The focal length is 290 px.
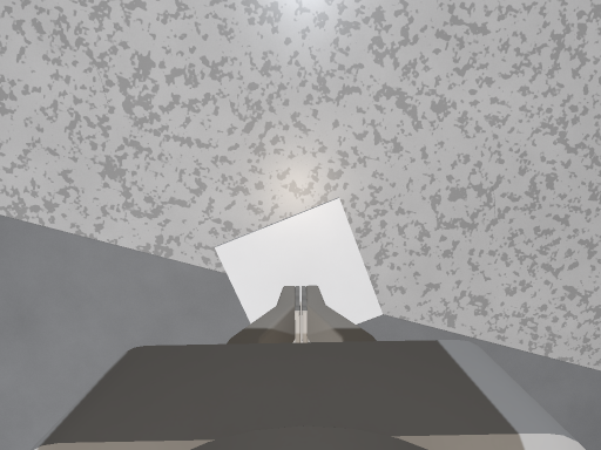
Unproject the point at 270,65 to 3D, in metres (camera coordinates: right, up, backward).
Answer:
(-0.017, 0.090, -0.162)

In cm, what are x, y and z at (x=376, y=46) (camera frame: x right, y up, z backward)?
(4.2, 10.0, -16.1)

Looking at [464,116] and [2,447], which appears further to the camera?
[2,447]

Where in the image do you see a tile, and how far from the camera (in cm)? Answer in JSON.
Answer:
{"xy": [302, 260], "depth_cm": 18.1}

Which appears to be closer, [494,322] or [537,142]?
[537,142]

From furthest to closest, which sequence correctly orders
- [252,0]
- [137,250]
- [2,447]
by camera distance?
[2,447] > [137,250] > [252,0]

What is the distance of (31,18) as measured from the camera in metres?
0.155

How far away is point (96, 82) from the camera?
0.531ft

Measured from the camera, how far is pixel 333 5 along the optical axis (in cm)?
15.7

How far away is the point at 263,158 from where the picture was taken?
172 millimetres

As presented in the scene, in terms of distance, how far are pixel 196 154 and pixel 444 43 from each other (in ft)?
0.507

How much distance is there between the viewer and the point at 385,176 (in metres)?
0.175

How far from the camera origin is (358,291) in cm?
18.5

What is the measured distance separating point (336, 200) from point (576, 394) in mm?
228

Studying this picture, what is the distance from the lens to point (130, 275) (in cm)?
18.5

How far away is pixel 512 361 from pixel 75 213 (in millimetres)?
305

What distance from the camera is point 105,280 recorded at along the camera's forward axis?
0.185 metres
